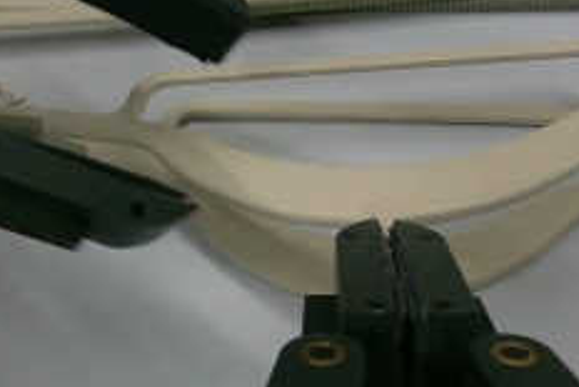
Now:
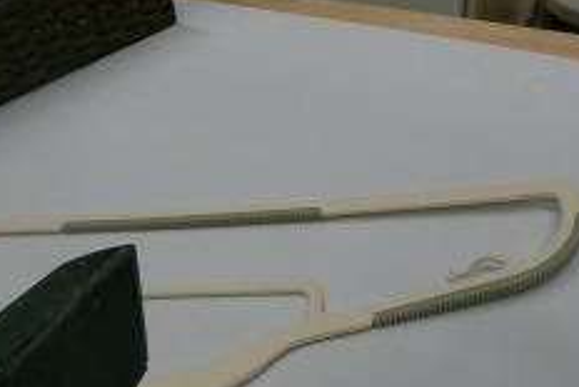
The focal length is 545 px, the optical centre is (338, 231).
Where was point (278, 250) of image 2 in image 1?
[539, 55]
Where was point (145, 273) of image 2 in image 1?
[344, 82]
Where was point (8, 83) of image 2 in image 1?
out of view
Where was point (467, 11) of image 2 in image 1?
out of view
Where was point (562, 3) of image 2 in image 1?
out of view
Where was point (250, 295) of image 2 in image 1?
[510, 125]
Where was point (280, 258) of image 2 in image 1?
[545, 67]
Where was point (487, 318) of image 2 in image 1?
out of view
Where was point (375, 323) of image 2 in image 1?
out of view
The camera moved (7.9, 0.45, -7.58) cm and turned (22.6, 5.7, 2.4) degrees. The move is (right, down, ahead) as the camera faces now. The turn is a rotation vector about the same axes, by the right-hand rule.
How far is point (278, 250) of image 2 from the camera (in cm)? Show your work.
In image 1: (539, 55)
Lens distortion: small
With the camera's turn undone = (539, 55) rotated by (-22.6, -5.7, -2.4) degrees = (469, 271)
Disparity in x = 469 - 278 = 191 px
Pixels from centre = 469 - 338 = 131 px
Depth = (focal length * move right - pixels from centre * move ahead) / disparity = (545 * 7.9 - 131 * (-7.58)) / 191 = (4305.5 - (-992.98)) / 191 = 5298.48 / 191 = 27.7 cm
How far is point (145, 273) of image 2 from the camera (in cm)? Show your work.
In image 1: (344, 82)
Lens distortion: small
With the camera's turn undone = (344, 82) rotated by (-22.6, -5.7, -2.4) degrees = (288, 302)
Disparity in x = 288 - 145 = 143 px
Pixels from centre = 288 - 338 = -50 px
Depth = (focal length * move right - pixels from centre * move ahead) / disparity = (545 * 7.9 - (-50) * (-7.58)) / 143 = (4305.5 - 379) / 143 = 3926.5 / 143 = 27.5 cm
